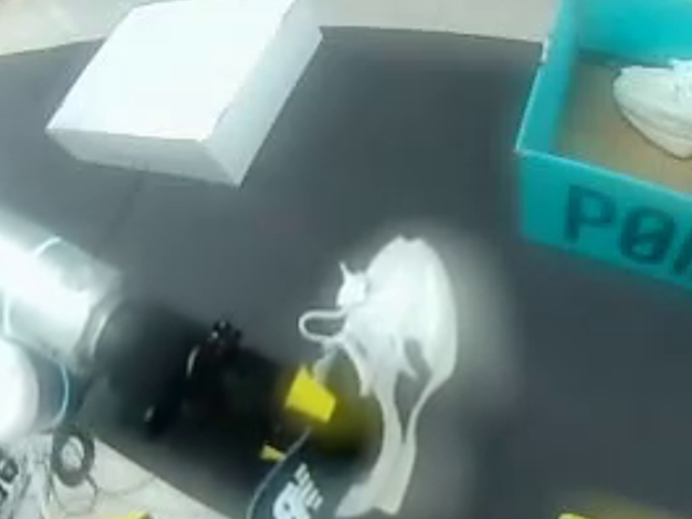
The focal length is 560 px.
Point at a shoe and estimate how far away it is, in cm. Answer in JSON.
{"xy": [389, 323], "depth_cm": 53.1}
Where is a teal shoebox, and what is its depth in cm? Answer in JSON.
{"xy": [690, 224], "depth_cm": 41.9}
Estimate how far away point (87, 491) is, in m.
1.528
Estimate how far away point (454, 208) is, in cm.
62.3
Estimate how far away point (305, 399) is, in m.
0.415
